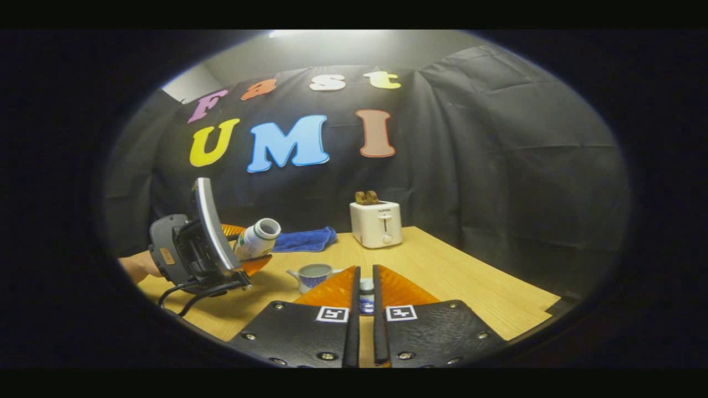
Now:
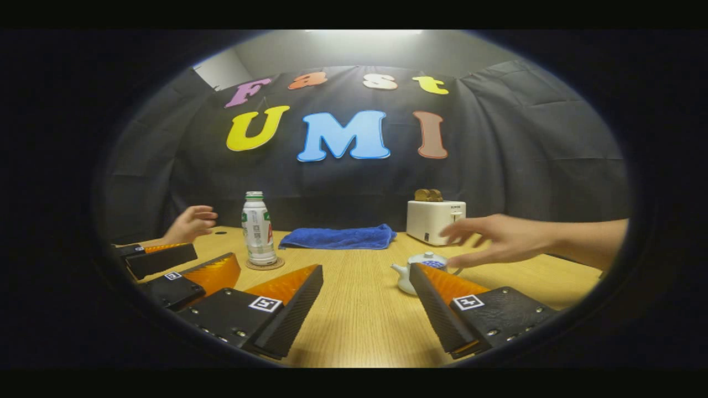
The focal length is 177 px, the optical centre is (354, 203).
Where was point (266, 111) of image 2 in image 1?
[220, 126]
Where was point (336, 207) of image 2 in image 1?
[285, 212]
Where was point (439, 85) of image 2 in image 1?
[392, 79]
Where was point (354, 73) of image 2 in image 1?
[304, 76]
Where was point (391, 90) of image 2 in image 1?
[337, 91]
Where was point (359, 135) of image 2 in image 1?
[300, 142]
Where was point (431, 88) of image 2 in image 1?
[382, 83]
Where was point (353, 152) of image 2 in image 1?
[294, 160]
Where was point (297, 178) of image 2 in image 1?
[249, 188]
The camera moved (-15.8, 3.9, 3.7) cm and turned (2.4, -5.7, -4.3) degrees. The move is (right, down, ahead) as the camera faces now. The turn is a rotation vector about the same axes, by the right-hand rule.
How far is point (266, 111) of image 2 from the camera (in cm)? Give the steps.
Same point in image 1: (220, 126)
Lens distortion: too large to triangulate
Depth by eye ≈ 70.6 cm
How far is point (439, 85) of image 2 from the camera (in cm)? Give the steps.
Same point in image 1: (392, 79)
Lens distortion: too large to triangulate
Depth by eye ≈ 79.7 cm
